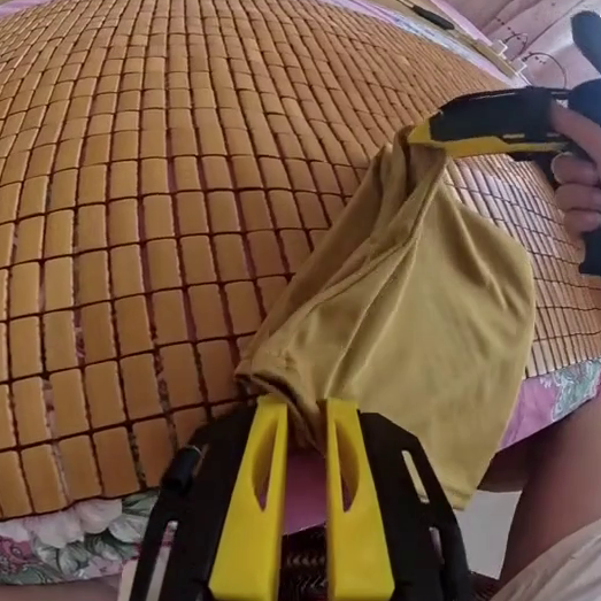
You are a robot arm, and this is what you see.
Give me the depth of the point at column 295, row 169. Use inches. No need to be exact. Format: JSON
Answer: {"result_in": 11}
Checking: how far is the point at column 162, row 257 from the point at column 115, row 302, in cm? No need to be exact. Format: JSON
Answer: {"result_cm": 4}
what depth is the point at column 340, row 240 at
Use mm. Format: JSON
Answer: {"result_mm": 240}
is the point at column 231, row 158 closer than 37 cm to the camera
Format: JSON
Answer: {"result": true}
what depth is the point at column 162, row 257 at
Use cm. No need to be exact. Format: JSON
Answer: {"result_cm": 20}
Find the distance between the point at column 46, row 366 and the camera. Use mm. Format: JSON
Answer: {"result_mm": 153}
